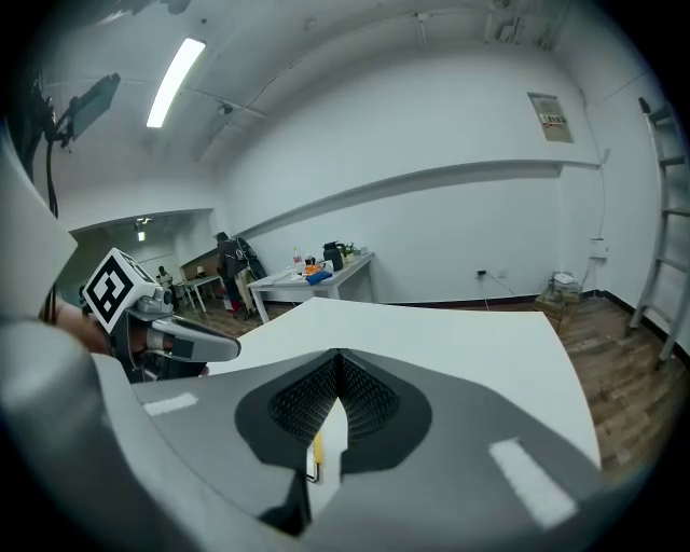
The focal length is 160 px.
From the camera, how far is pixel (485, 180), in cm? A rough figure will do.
roughly 107cm
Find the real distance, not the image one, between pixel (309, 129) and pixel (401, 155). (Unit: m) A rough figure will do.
roughly 1.21m
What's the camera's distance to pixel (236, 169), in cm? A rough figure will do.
roughly 241cm
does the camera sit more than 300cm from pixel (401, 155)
no
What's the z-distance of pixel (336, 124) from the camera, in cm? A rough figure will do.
roughly 144cm
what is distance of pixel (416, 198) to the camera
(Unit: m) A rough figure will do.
roughly 1.42m
